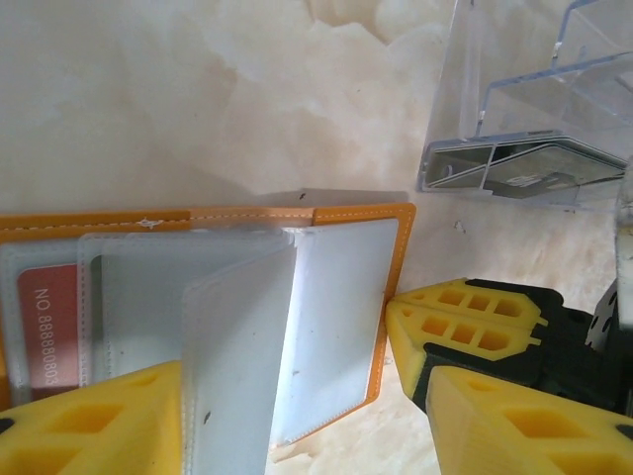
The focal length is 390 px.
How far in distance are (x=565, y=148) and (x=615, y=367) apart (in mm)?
77

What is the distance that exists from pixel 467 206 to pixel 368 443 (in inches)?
5.56

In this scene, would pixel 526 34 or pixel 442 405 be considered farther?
pixel 526 34

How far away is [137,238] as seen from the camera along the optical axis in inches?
4.09

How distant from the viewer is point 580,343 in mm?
136

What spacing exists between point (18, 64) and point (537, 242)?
294mm

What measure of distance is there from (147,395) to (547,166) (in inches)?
6.53

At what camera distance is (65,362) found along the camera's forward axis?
103mm

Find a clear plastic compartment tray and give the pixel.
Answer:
[524, 130]

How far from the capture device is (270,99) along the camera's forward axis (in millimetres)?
125

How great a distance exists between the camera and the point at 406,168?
17.1cm

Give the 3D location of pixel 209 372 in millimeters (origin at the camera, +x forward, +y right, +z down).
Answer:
(95, -25, 32)

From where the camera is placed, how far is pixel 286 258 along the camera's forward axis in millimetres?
123

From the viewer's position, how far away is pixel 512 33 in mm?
189

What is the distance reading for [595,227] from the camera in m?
0.33

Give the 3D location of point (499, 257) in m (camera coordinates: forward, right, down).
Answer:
(0.244, 0.120, 0.011)

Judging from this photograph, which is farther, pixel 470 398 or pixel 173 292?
pixel 173 292

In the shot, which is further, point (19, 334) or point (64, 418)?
point (19, 334)
